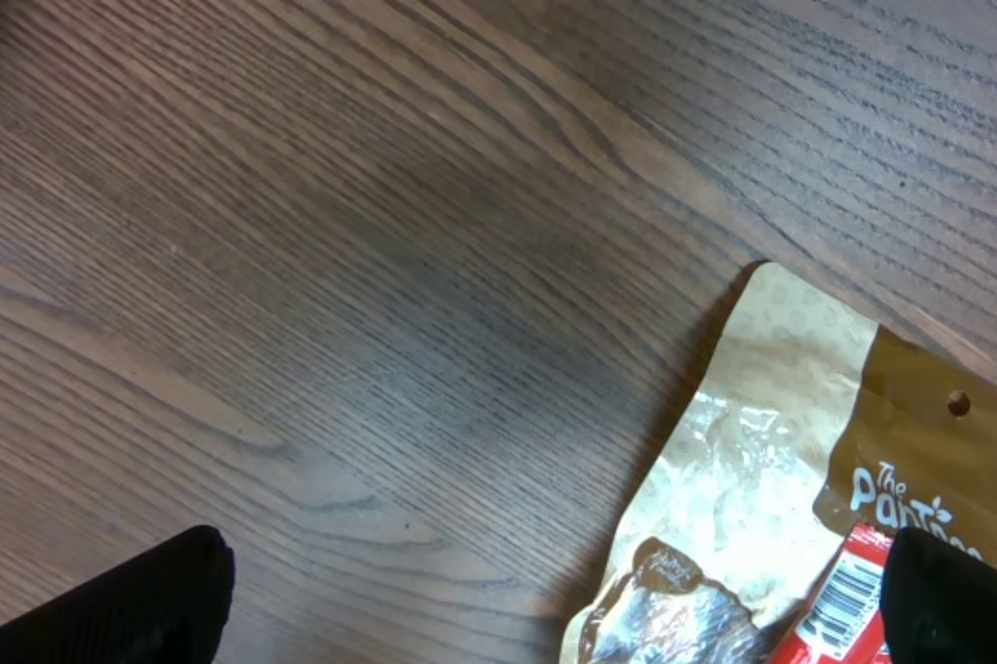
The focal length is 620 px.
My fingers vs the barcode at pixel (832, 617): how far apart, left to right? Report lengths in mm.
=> 86 right
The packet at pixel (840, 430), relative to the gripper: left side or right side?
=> right
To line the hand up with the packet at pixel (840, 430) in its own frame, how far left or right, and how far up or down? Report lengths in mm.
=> 89 right; 33 down
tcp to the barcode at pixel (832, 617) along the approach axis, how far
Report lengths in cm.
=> 5.9
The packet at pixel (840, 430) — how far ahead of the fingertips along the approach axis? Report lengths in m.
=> 0.085
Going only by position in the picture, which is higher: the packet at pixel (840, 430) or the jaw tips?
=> the packet at pixel (840, 430)
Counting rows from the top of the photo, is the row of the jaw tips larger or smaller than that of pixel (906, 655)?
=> smaller
